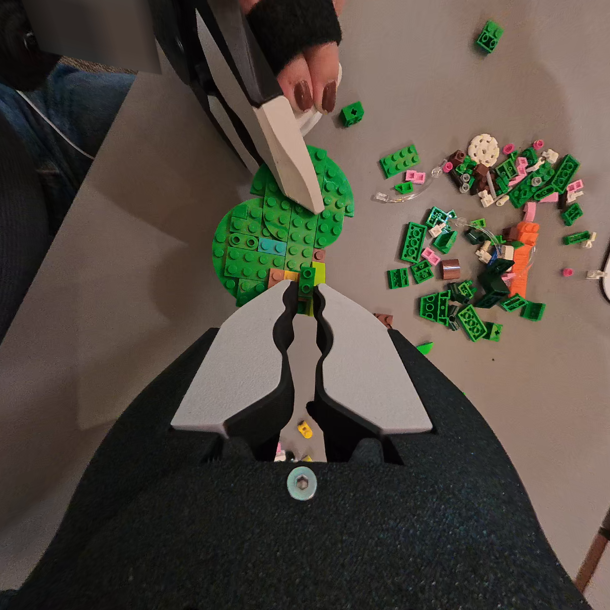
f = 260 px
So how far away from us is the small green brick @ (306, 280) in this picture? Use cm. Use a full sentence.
The estimated depth of the small green brick @ (306, 280) from the camera is 14.0cm.

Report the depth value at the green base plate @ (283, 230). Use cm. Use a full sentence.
Looking through the camera, the green base plate @ (283, 230) is about 14.4cm away.

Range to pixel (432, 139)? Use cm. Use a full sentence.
The distance from the camera to pixel (432, 139) is 22.0cm.

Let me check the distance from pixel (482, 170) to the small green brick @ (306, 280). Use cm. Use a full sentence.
The vector from pixel (482, 170) to the small green brick @ (306, 280) has a length of 19.7cm.

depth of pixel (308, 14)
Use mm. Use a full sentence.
From where the picture was taken, pixel (308, 14) is about 107mm away.

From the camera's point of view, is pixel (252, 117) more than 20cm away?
No

